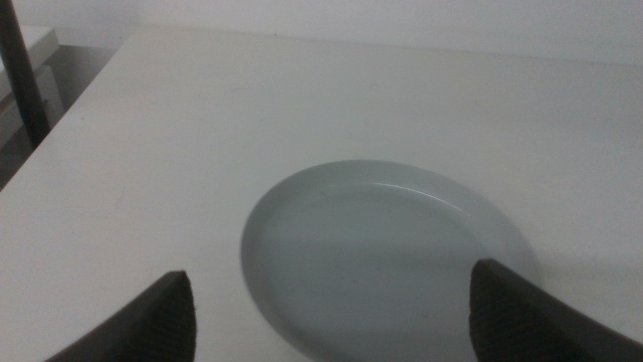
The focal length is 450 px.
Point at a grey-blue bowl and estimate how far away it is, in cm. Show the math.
Location: (387, 250)
Edge pixels: (241, 260), (536, 260)
Span in pixels = 536 - 241 = 295 px
Physical span ~ 18.2 cm
Depth = focal length * physical span / span in pixels = 450 * 18.2 / 295 = 27.8 cm
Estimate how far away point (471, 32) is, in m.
0.59
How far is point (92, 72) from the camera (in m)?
0.63
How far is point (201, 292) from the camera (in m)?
0.26
